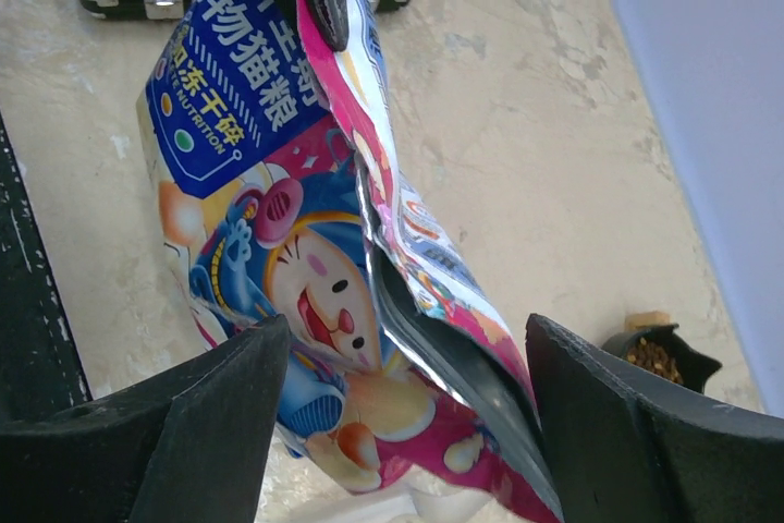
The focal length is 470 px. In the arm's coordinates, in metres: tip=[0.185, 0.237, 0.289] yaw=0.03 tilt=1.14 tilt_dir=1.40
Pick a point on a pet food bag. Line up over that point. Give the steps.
Pet food bag: pixel (261, 106)
Spot straight below the gripper: (404, 351)
Gap right in the picture ~ -0.046 m
Gap up in the picture ~ 0.109 m
Picture right, in the arm's axes = (cos(yaw), sin(yaw)) = (cos(0.03), sin(0.03)) = (1.000, 0.030)
Picture up, in the arm's axes = (-sin(yaw), cos(yaw)) = (-0.030, 1.000)
Move = gap right * picture right + gap up * picture up = -0.046 * (1.000, 0.030) + 0.109 * (-0.030, 1.000) = (-0.049, 0.108) m
Target = tip + move = (0.185, 0.237) + (-0.049, 0.108) = (0.136, 0.345) m
Distance to move = sqrt((-0.049)**2 + 0.108**2) = 0.119 m
Lined up already (within 0.02 m)? 0.119 >= 0.02, so no
